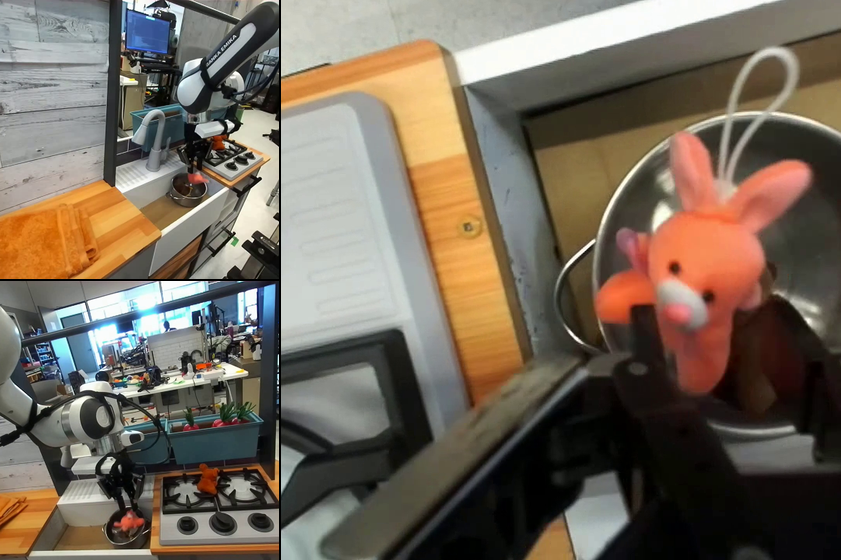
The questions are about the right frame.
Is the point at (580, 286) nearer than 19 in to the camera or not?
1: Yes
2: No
1
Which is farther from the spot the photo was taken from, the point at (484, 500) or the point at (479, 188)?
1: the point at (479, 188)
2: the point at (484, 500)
1
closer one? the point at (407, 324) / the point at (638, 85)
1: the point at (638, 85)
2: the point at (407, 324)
2
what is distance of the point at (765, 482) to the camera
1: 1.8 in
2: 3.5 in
2
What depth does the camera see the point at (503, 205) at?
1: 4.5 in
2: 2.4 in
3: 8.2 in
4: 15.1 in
3
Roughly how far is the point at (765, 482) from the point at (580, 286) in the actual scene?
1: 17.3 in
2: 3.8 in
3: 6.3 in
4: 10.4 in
3
